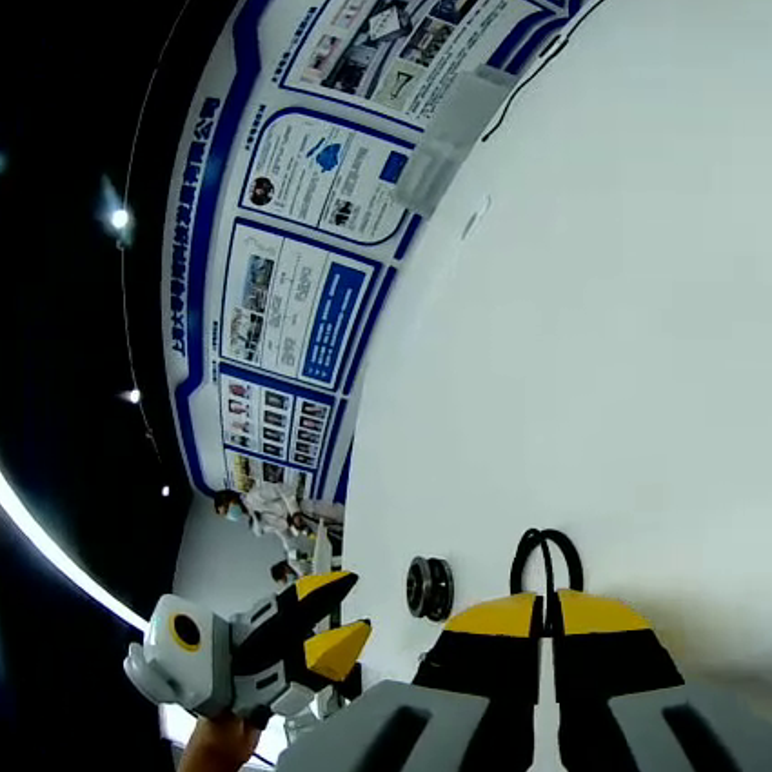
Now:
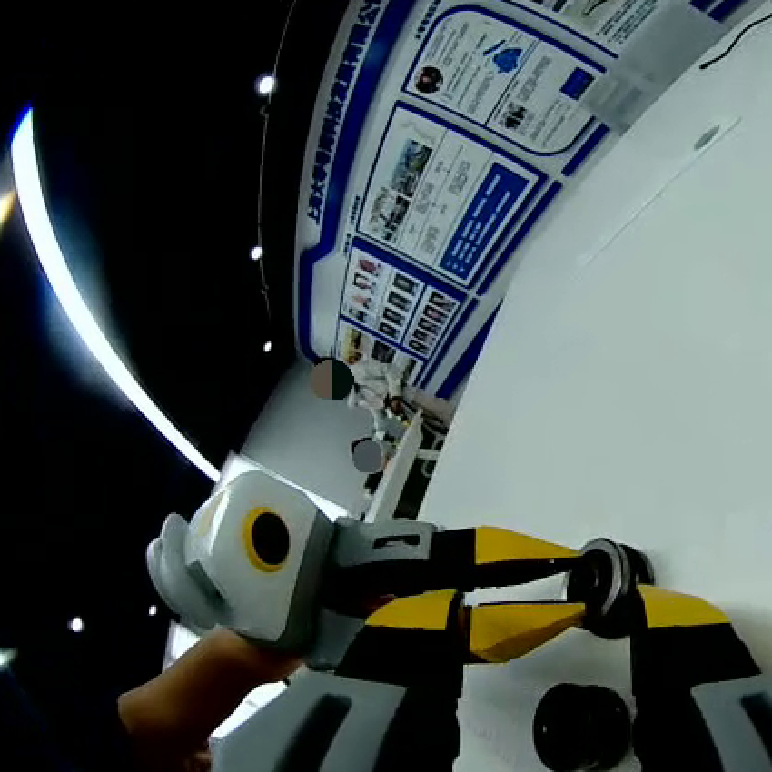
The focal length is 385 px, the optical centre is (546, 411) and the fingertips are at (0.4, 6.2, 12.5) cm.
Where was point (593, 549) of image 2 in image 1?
[413, 566]
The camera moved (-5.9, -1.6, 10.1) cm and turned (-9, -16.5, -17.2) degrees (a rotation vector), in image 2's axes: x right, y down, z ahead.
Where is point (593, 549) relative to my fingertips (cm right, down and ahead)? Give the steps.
Same point in image 1: (413, 566)
Lens distortion: too large to triangulate
Depth ≈ 16.1 cm
Right of the camera ≈ 2.0 cm
Down from the camera ≈ 6.1 cm
From the fingertips = (right, down, depth) - fingertips = (2.0, 6.1, 16.1) - (0.4, 6.2, 12.5) = (1.6, -0.1, 3.6) cm
If I closed now, would that point be between the fingertips? no
